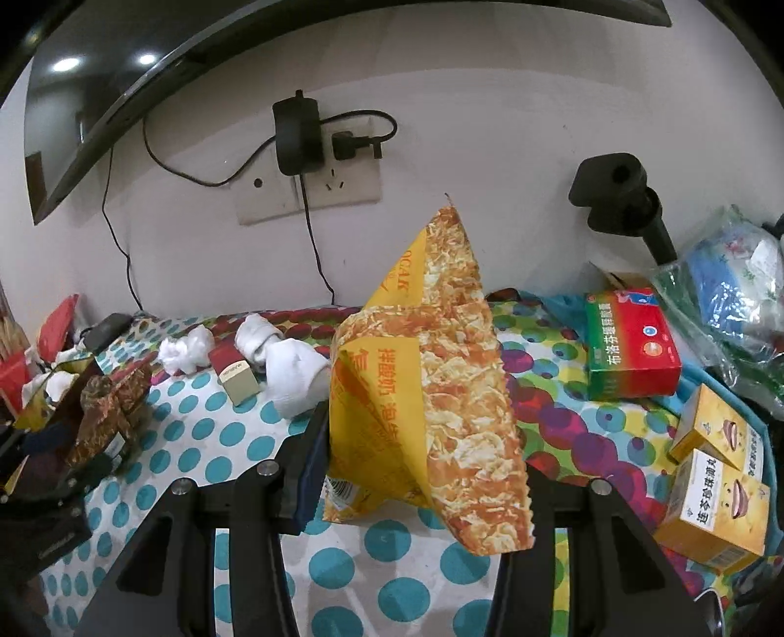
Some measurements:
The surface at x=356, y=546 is 0.0 centimeters above the work surface.
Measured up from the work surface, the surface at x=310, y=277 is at 3.7 centimeters.
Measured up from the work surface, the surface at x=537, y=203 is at 10.2 centimeters.
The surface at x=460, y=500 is 9.4 centimeters above the work surface.
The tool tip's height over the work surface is 5.6 centimeters.
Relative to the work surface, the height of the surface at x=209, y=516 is 8.9 centimeters.
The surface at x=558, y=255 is 4.8 centimeters above the work surface.
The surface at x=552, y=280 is 2.0 centimeters above the work surface.
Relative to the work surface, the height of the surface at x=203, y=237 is 11.3 centimeters.
